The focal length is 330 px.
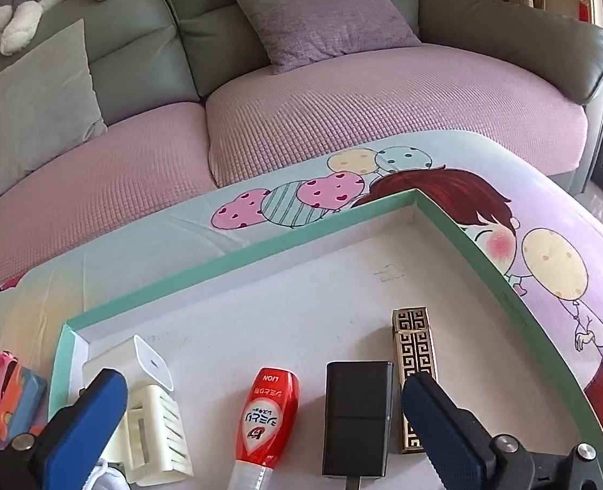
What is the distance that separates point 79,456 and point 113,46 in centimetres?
100.2

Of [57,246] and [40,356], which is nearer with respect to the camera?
[40,356]

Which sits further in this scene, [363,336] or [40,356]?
[40,356]

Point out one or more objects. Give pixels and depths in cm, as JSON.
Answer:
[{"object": "purple cushion", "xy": [310, 8], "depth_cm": 63.5}, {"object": "grey sofa", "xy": [169, 19], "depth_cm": 74.6}]

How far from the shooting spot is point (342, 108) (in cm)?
44.9

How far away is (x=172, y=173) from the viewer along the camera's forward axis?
1.435 feet

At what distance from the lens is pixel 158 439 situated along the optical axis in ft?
0.434

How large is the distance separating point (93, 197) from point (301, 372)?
423 millimetres

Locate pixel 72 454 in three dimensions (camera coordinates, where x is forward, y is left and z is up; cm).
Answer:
(5.7, 5.8, -5.4)

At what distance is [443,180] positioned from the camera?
280 millimetres

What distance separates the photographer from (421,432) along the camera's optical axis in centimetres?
9.0

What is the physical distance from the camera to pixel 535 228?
0.714 feet

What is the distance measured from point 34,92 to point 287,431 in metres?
0.908

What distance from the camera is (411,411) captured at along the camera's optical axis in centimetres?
10.0

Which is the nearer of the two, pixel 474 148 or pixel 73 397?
pixel 73 397

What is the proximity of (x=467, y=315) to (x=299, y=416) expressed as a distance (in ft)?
0.386

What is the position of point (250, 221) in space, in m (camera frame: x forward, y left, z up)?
(0.287, 0.045, 0.021)

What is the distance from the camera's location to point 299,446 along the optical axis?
148mm
